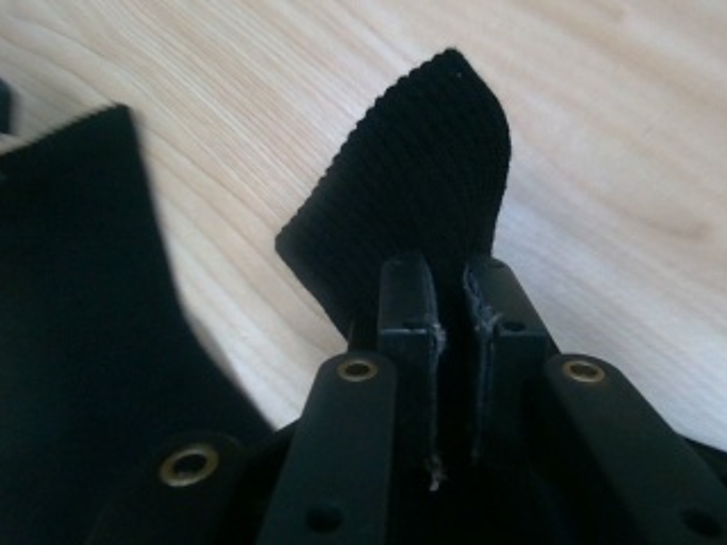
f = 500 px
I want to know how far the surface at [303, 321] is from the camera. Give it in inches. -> 6 in
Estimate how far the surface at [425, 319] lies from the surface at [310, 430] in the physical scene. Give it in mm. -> 27 mm
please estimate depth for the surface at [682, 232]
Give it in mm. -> 156 mm
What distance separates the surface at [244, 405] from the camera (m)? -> 0.16 m
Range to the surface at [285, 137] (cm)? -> 19 cm
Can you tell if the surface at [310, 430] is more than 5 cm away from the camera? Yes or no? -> yes
